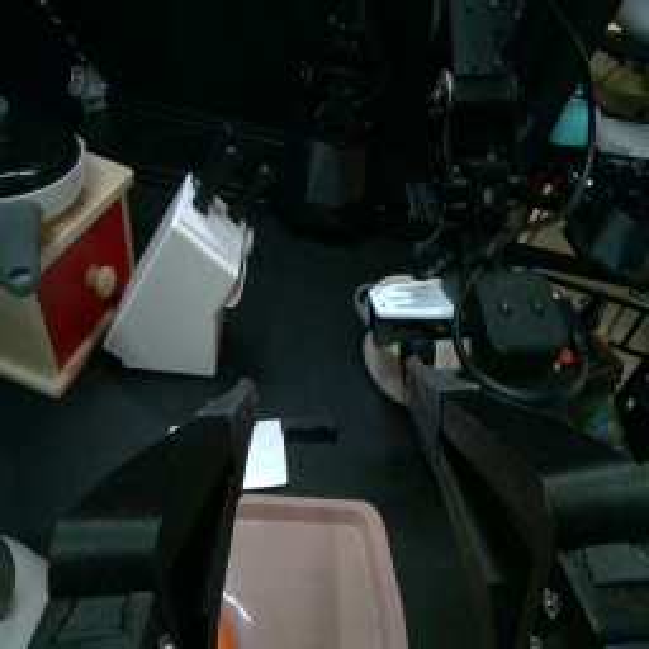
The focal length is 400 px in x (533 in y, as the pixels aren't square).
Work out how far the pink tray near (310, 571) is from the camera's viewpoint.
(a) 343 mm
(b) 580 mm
(a)
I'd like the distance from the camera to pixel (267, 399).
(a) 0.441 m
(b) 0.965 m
(a)
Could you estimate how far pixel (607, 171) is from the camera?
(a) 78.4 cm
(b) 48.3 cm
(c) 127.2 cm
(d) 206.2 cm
(a)
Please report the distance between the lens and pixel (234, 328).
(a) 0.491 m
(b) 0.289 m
(a)
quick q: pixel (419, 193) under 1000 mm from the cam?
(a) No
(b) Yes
(b)
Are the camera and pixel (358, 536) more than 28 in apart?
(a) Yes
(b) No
(b)
